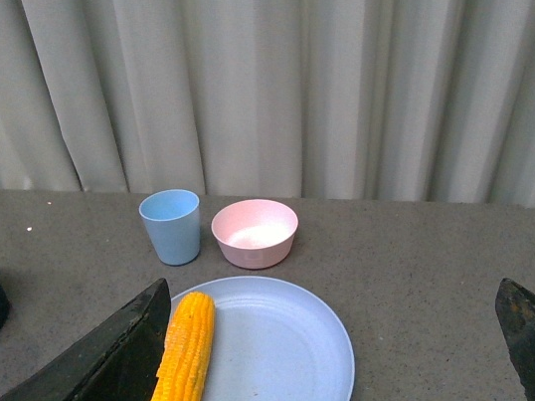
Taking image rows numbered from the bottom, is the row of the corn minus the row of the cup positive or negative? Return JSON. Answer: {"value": "negative"}
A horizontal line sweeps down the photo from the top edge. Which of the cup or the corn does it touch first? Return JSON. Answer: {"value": "the cup"}
